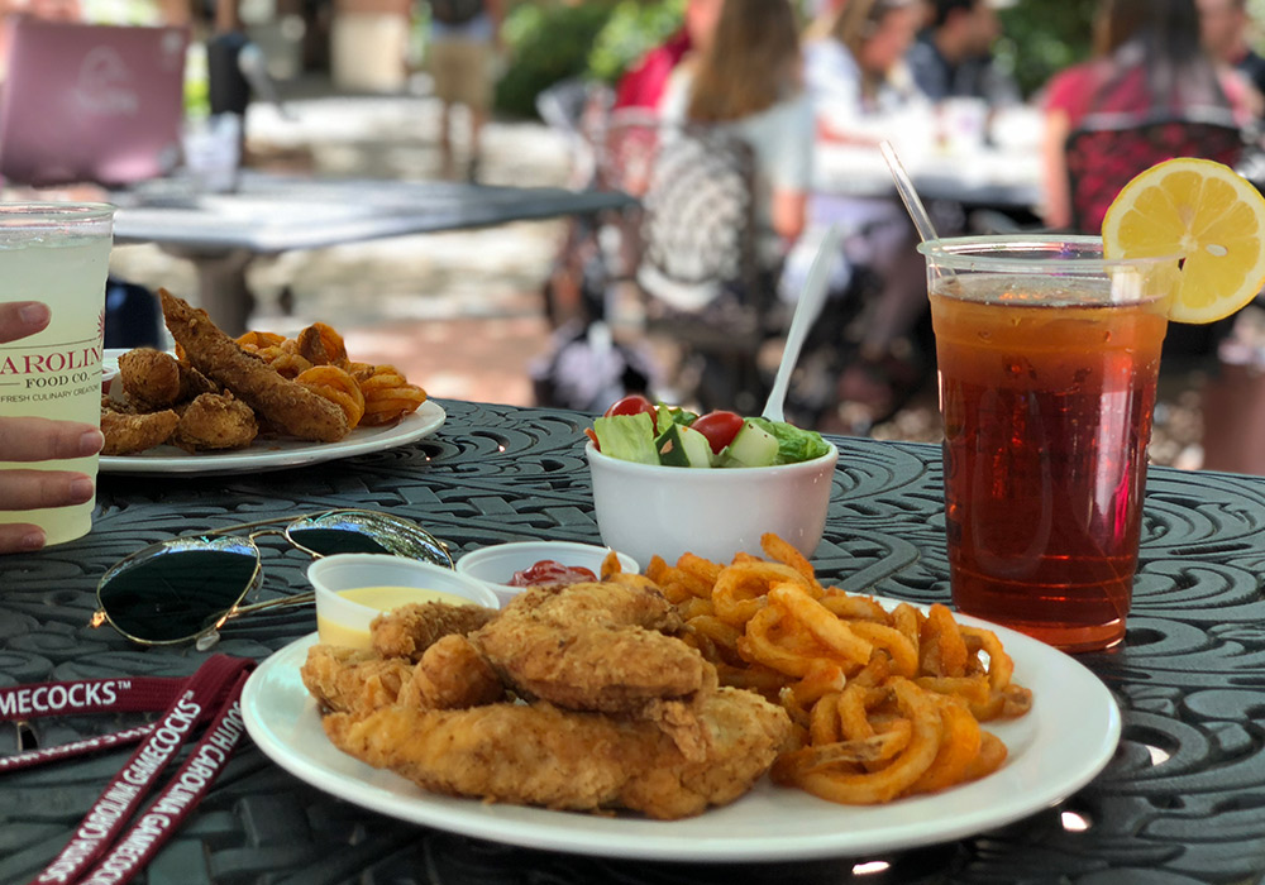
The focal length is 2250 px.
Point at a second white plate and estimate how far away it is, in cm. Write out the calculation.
Position in the image: (280, 450)
Edges: (103, 470), (442, 425)
Apparent size = √((442 - 103)² + (470 - 425)²) = 342 px
True size ≈ 16.8 cm
Depth = focal length × true size / apparent size = 2250 × 16.8 / 342 = 110.5 cm
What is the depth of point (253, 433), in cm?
111.4
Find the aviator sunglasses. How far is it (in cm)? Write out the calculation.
Position in the image: (234, 570)
Edges: (92, 616), (416, 525)
Apparent size = √((416 - 92)² + (616 - 525)²) = 337 px
True size ≈ 13.1 cm
Depth = focal length × true size / apparent size = 2250 × 13.1 / 337 = 87.5 cm
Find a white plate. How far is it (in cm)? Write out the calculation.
Position in the image: (754, 818)
Edges: (261, 749), (1102, 768)
Apparent size = √((1102 - 261)² + (768 - 749)²) = 841 px
True size ≈ 25.8 cm
Depth = focal length × true size / apparent size = 2250 × 25.8 / 841 = 69.0 cm
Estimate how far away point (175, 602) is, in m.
0.86
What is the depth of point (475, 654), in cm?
70.9
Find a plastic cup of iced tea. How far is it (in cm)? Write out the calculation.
Position in the image: (1048, 426)
Edges: (1044, 237), (1051, 642)
Apparent size = √((1051 - 1044)² + (642 - 237)²) = 405 px
True size ≈ 15.5 cm
Depth = focal length × true size / apparent size = 2250 × 15.5 / 405 = 86.1 cm
